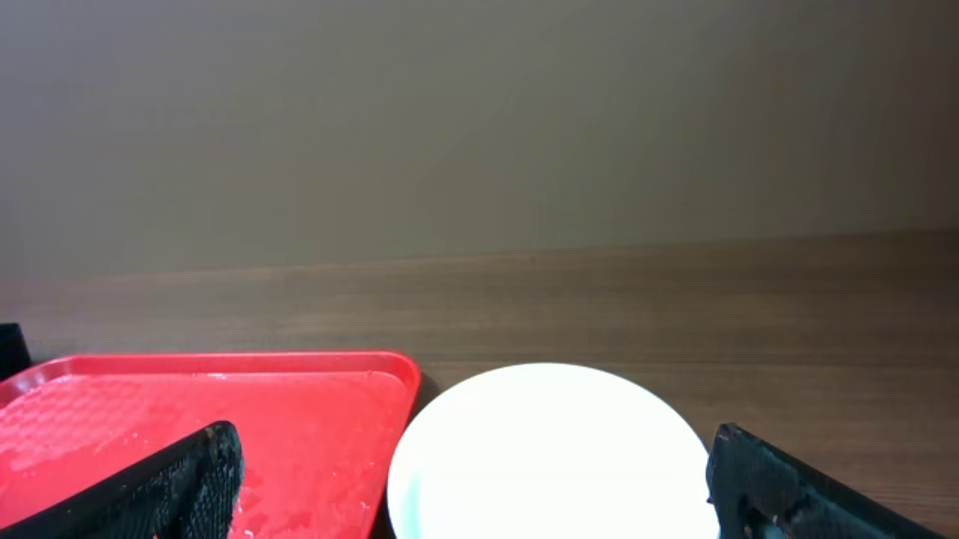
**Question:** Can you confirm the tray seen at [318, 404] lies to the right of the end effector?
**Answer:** no

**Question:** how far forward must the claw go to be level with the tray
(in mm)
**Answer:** 238mm

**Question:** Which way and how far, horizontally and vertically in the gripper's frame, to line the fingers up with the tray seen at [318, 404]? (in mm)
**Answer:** left 128mm / down 192mm

